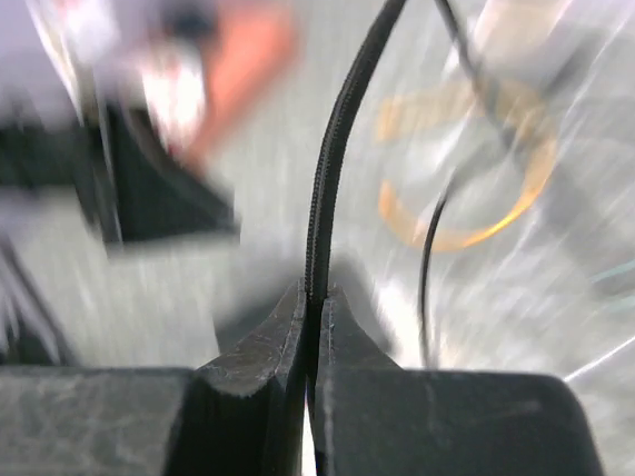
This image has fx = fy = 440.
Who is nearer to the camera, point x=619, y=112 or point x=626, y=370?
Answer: Point x=626, y=370
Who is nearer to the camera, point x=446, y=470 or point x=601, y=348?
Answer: Point x=446, y=470
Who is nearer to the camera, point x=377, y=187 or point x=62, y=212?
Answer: Point x=377, y=187
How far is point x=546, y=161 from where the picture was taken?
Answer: 450 mm
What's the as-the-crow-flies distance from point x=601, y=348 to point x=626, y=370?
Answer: 24 mm
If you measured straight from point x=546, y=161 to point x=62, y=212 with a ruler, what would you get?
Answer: 693 mm
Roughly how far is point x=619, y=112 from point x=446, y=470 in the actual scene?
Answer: 540 mm
